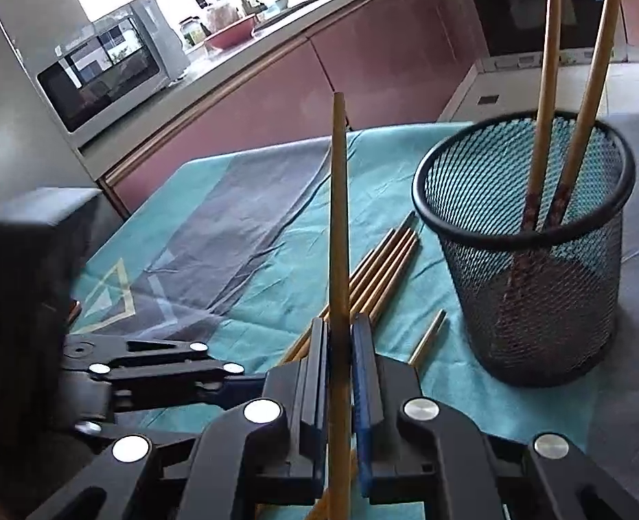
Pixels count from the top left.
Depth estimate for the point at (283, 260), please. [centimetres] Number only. 32.9
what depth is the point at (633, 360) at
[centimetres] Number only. 15.1
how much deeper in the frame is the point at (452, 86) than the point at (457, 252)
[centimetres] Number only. 178.3
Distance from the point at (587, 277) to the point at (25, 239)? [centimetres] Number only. 17.3
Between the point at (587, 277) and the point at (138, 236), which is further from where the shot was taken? point at (138, 236)
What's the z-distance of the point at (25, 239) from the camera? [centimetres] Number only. 8.6
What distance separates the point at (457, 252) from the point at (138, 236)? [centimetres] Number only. 45.0
